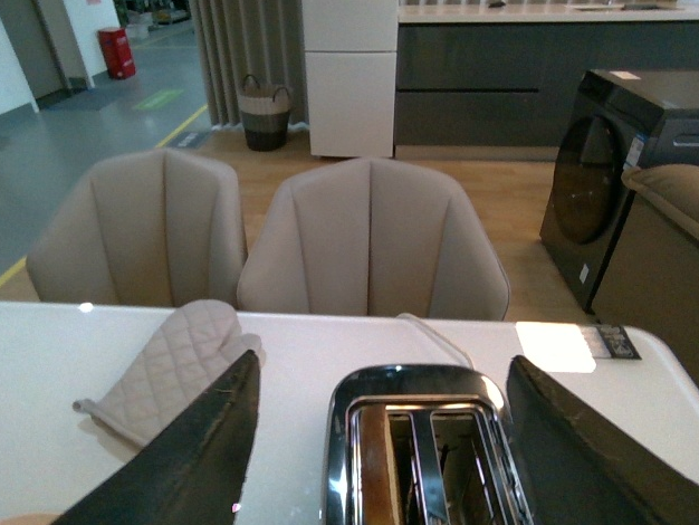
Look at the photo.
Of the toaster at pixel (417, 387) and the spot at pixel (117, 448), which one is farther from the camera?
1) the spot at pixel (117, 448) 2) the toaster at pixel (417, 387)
1) the spot at pixel (117, 448)
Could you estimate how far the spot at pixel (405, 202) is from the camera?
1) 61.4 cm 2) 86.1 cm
2) 86.1 cm
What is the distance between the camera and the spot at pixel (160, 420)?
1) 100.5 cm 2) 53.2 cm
2) 53.2 cm
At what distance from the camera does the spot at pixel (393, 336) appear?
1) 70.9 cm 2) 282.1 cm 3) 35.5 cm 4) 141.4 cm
1) 70.9 cm
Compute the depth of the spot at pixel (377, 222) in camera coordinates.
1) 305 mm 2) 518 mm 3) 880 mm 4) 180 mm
3) 880 mm
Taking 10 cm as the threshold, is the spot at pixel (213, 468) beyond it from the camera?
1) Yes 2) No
2) No
